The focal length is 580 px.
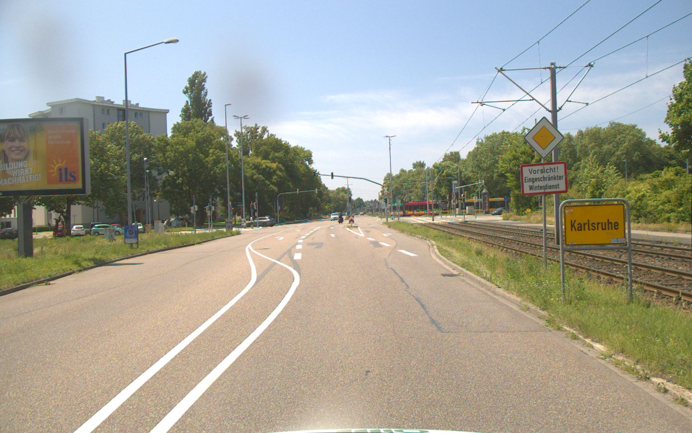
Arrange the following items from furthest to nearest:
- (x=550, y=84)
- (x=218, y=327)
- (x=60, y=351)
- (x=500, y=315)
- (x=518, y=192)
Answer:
(x=550, y=84)
(x=518, y=192)
(x=500, y=315)
(x=218, y=327)
(x=60, y=351)

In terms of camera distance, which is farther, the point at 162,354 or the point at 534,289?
the point at 534,289

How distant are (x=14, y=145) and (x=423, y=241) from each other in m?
18.3

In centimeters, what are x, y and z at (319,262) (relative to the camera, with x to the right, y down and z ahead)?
(-102, 150, 1856)

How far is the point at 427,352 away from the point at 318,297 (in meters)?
4.55

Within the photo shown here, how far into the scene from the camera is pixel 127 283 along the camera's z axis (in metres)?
14.8

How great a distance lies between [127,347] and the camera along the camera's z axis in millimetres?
6885

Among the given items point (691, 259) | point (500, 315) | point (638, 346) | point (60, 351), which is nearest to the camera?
point (638, 346)

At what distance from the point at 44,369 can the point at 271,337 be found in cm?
254

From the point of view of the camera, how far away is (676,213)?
35.0 meters

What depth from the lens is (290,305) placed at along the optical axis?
32.5 ft

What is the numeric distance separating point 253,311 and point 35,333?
3055mm

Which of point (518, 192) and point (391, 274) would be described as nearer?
point (518, 192)

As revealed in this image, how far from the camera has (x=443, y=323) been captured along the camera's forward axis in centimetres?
817

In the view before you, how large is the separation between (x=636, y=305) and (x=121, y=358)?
22.4 feet

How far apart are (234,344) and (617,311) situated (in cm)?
507

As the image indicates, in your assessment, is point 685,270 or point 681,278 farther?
point 685,270

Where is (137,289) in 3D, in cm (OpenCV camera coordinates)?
(-492, 166, 1337)

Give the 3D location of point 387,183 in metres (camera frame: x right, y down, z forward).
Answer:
(4.72, -3.63, 75.97)

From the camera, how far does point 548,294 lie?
352 inches

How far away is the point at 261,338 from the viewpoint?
7165 mm

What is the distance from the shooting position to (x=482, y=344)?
6786mm

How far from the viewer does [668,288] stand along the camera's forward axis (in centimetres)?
1070
